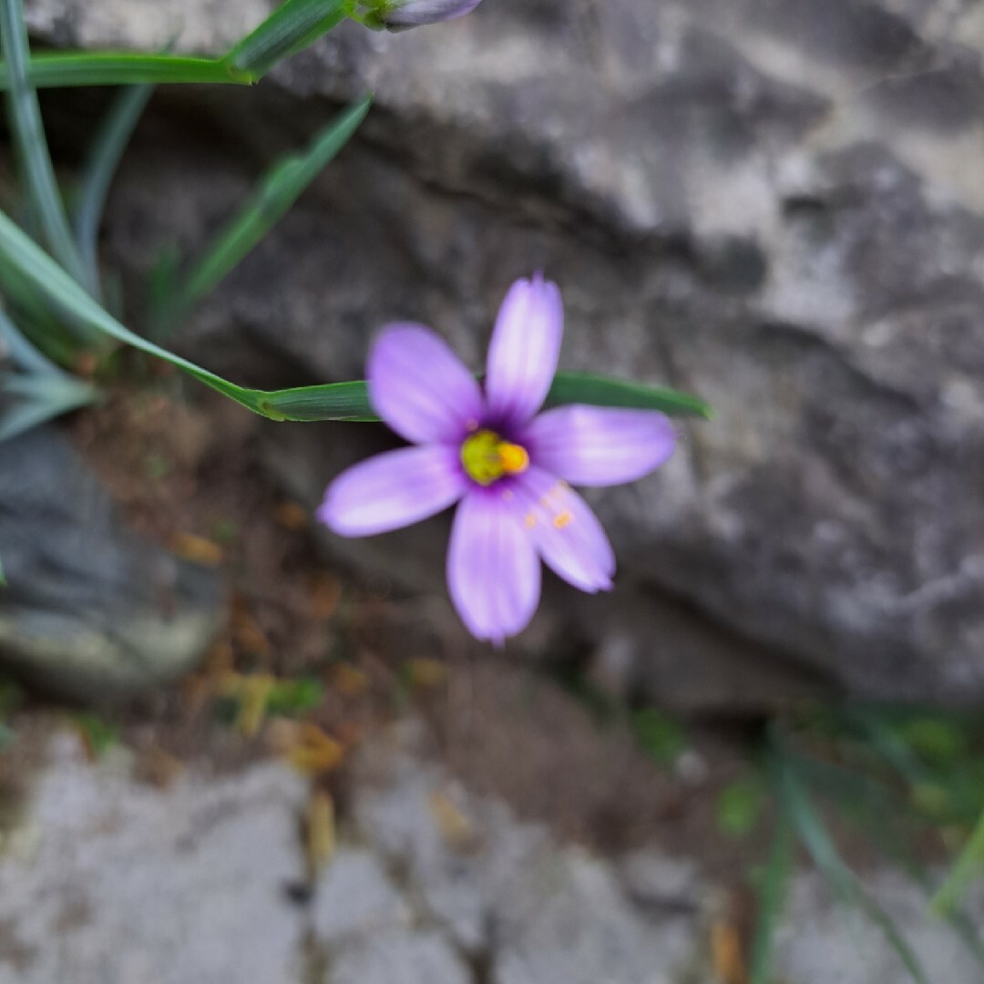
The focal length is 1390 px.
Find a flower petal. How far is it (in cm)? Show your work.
Position in the image: (491, 568)
Edges: (481, 489), (501, 640)
Apparent span = √((501 − 481)² + (640 − 489)²) = 152 px
Physical span ≈ 1.0 cm
Depth = focal length × physical span / apparent span = 1390 × 1.0 / 152 = 9.1 cm
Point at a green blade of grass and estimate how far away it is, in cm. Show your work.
Position in the image: (263, 210)
Edges: (163, 324), (368, 97)
Apparent span = √((368 − 163)² + (324 − 97)²) = 306 px
Physical span ≈ 2.5 cm
Depth = focal length × physical span / apparent span = 1390 × 2.5 / 306 = 11.4 cm
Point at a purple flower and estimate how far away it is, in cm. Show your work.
Position in the image: (495, 462)
Edges: (421, 326), (530, 618)
Apparent span = √((530 − 421)² + (618 − 326)²) = 312 px
Physical span ≈ 2.1 cm
Depth = focal length × physical span / apparent span = 1390 × 2.1 / 312 = 9.4 cm
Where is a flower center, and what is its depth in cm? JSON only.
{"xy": [492, 457], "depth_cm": 9.8}
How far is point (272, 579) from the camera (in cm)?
14.9
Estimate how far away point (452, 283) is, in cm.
12.5
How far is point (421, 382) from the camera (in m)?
0.09
